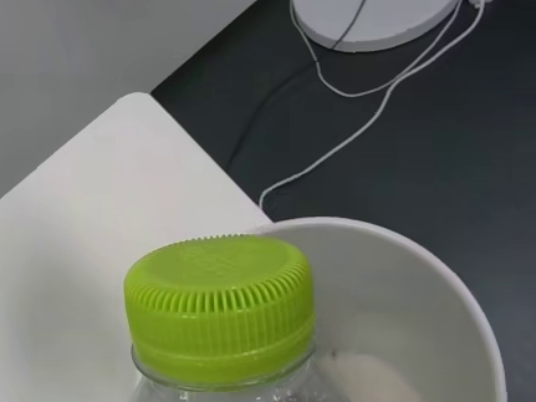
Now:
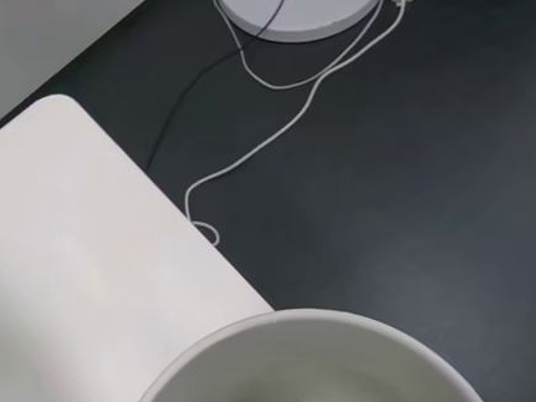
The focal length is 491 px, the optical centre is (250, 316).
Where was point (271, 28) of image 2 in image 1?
[346, 39]
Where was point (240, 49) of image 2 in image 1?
[316, 61]
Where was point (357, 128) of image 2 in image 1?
[431, 130]
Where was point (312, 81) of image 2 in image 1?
[386, 87]
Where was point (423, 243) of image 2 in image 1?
[498, 241]
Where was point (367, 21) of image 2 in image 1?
[444, 25]
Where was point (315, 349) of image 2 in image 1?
[332, 265]
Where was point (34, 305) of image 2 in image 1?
[108, 267]
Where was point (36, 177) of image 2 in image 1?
[116, 160]
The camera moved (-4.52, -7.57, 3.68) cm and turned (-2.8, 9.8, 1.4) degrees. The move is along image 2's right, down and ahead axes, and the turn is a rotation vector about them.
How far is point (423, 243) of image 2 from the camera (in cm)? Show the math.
Match in image 1: (498, 241)
Lens distortion: small
Corrected for the turn = (498, 241) rotated by (2.8, -9.8, -1.4) degrees = (400, 217)
Parallax in y = 217 - 243 = -26 px
Pixels from centre = 217 - 316 = -99 px
Depth = (focal length * move down - pixels from centre * move ahead) / parallax = (491 * (-7.57) - (-99) * 3.68) / (-26) = (-3716.87 - (-364.32)) / (-26) = -3352.55 / (-26) = 128.9 cm
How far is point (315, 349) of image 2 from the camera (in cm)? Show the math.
Match in image 1: (332, 265)
Lens distortion: small
Corrected for the turn = (332, 265) rotated by (2.8, -9.8, -1.4) degrees = (246, 240)
Parallax in y = 240 - 349 = -109 px
Pixels from centre = 240 - 316 = -76 px
Depth = (focal length * move down - pixels from centre * move ahead) / parallax = (491 * (-7.57) - (-76) * 3.68) / (-109) = (-3716.87 - (-279.68)) / (-109) = -3437.19 / (-109) = 31.5 cm
